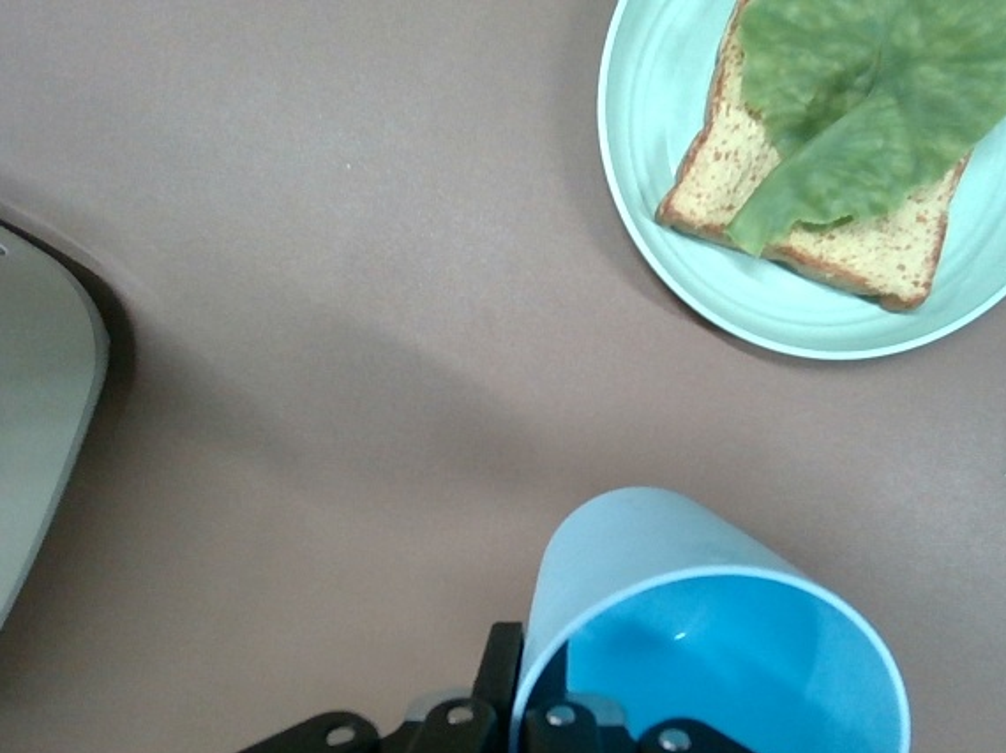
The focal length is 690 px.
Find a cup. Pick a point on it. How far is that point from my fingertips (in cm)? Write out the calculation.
Where the fingertips would meet: pixel (527, 689), depth ≈ 16.4 cm
Cup: pixel (683, 621), depth ≈ 20.9 cm
Ahead = object depth - fingertip depth = 20.9 - 16.4 = 4.5 cm
Right of the fingertips ≈ 4.5 cm
Down from the fingertips ≈ -0.4 cm
Straight-line distance = sqrt(ahead^2 + right^2 + down^2) = sqrt(4.5^2 + 4.5^2 + (-0.4)^2) = 6.4 cm
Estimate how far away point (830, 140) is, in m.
0.254
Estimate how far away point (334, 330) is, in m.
0.303
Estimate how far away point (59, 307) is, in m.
0.264
